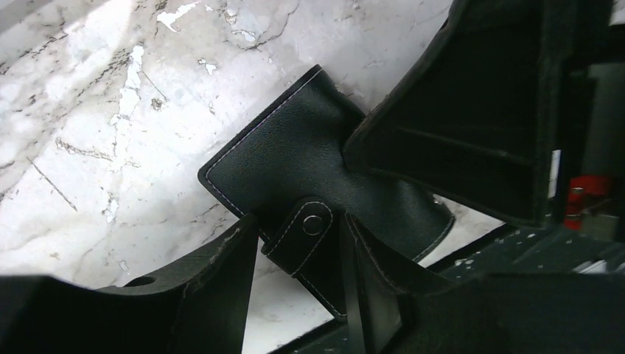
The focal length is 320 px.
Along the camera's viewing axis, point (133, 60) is 14.5 centimeters out.
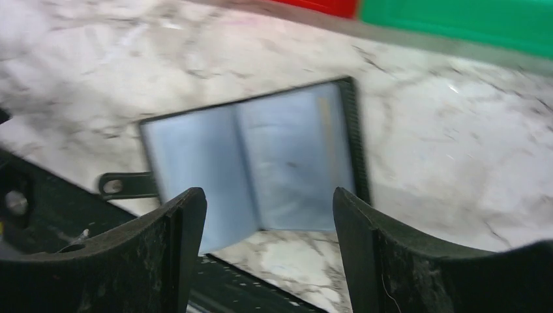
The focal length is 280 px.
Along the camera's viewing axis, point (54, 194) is 30.4 centimeters out.
